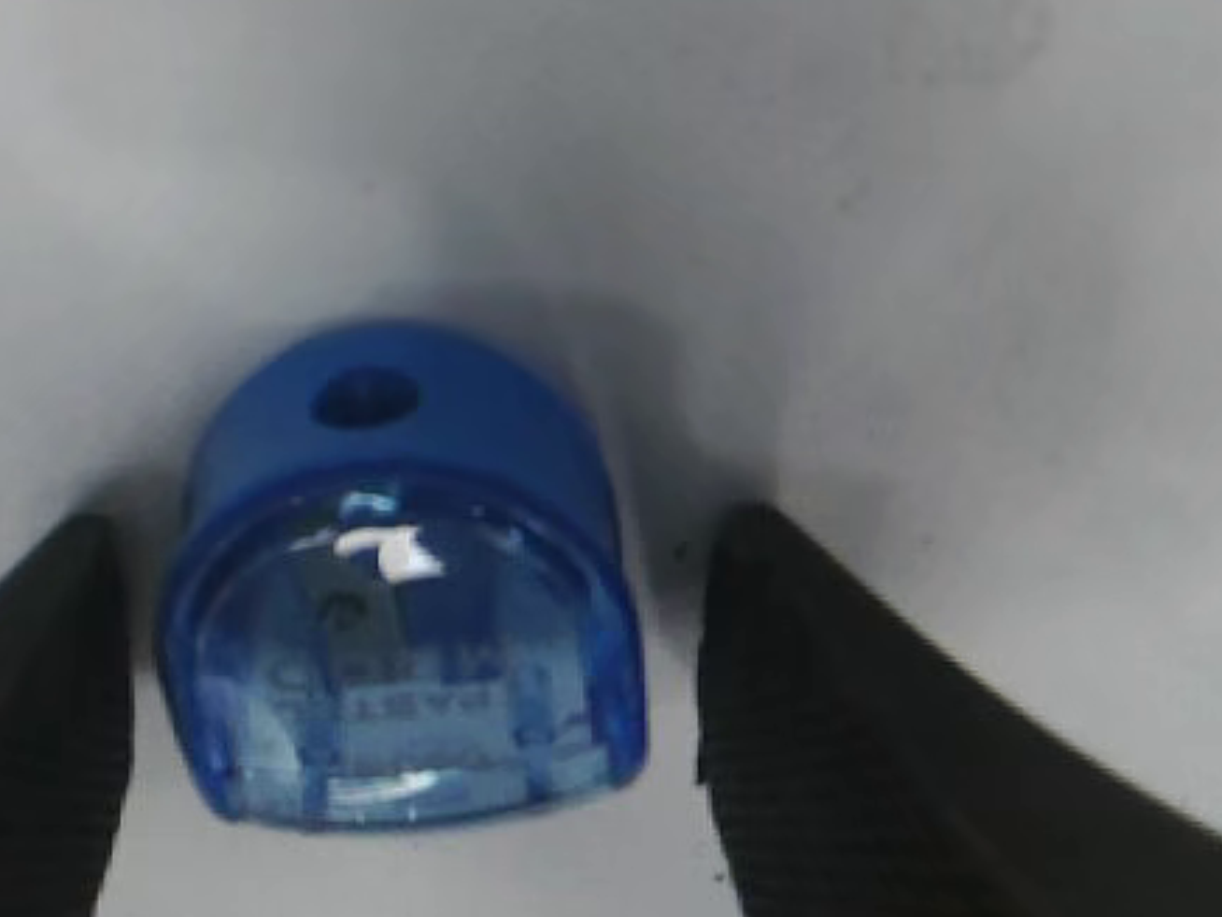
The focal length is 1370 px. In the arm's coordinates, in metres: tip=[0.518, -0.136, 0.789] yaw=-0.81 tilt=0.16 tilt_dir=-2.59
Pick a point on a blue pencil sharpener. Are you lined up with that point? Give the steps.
Blue pencil sharpener: pixel (396, 637)
Spot straight below the gripper: (411, 554)
Error right in the picture ≈ -0.001 m
Error up in the picture ≈ 0.009 m (as if seen from straight overhead; perspective puts the point's pixel below the landing spot)
Picture right, in the arm's axes = (cos(yaw), sin(yaw)) = (cos(-0.81), sin(-0.81)) = (0.689, -0.724)
Picture up, in the arm's axes = (-sin(yaw), cos(yaw)) = (0.724, 0.689)
Move = error right × picture right + error up × picture up = -0.001 × (0.689, -0.724) + 0.009 × (0.724, 0.689) = (0.006, 0.007) m
Target = tip + move = (0.518, -0.136) + (0.006, 0.007) = (0.524, -0.129) m
Length of the move = √(0.006² + 0.007²) = 0.009 m
Lined up (within 0.02 m)? 0.009 < 0.02, so yes
